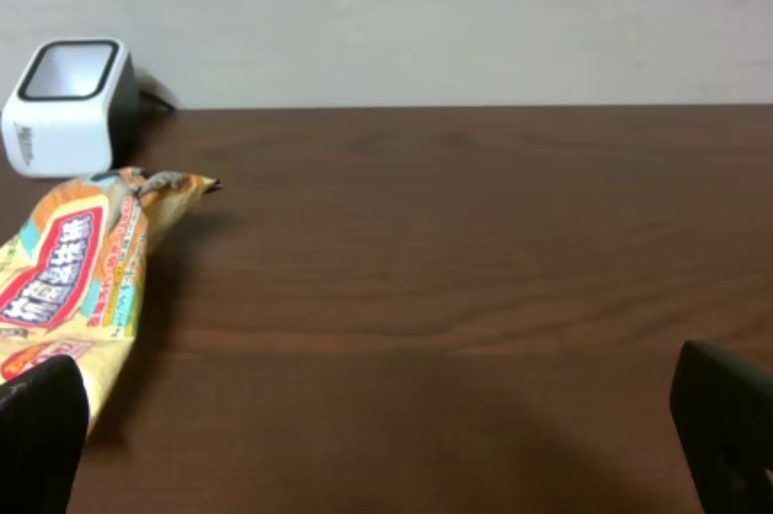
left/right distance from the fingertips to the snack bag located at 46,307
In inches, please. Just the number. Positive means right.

-6.7

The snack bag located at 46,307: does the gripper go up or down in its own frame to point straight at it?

down

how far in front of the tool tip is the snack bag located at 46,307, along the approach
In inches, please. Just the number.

6.9

